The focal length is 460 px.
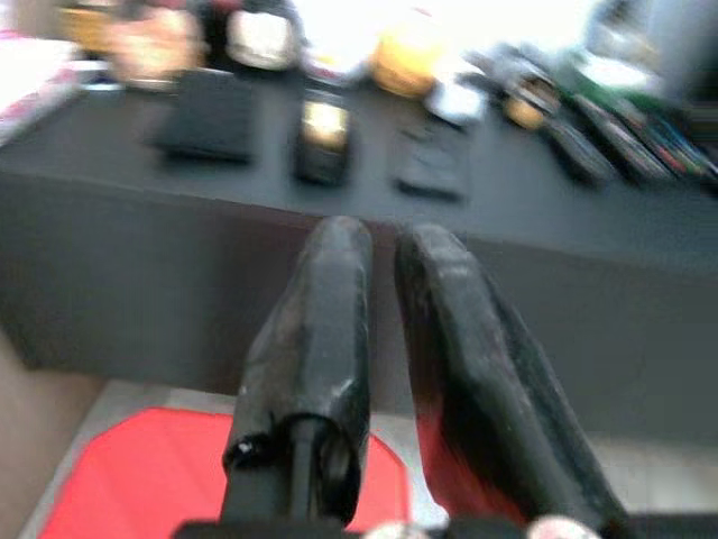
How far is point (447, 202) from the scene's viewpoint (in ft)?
1.460

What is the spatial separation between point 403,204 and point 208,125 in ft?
0.708

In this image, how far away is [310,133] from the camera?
0.419 metres

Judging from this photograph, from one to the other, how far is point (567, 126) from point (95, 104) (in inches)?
23.01

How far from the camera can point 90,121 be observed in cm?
48.6

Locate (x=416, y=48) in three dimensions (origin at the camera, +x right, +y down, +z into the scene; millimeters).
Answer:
(78, -284, 602)

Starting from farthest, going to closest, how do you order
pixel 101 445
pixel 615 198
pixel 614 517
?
pixel 615 198 → pixel 101 445 → pixel 614 517

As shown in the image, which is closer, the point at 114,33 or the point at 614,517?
the point at 614,517

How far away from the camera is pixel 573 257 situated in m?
0.428

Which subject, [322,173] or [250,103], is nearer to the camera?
[322,173]

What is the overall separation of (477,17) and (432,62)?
12.5 centimetres

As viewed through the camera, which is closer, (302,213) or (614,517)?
(614,517)

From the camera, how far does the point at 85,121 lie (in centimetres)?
48.5

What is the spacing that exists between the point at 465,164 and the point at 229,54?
35.5 cm

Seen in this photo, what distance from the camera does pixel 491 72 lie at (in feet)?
2.250

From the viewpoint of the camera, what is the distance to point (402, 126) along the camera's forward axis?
568 mm

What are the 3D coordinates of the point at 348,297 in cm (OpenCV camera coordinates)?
(-0.1, 0.5, 6.5)

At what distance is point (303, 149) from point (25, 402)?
55.6 cm

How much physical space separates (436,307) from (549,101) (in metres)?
0.657

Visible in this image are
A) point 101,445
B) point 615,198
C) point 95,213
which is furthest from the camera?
point 615,198

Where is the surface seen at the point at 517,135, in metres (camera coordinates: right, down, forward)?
(0.209, -0.168, 0.595)

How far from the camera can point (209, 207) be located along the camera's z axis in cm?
40.9

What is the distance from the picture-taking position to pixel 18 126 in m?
0.452
